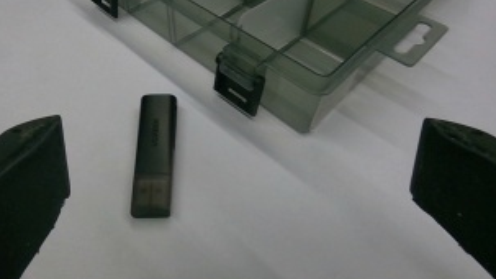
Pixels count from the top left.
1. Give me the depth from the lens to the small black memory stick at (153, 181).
14.7 cm
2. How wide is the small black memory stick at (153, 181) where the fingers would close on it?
1.6 cm
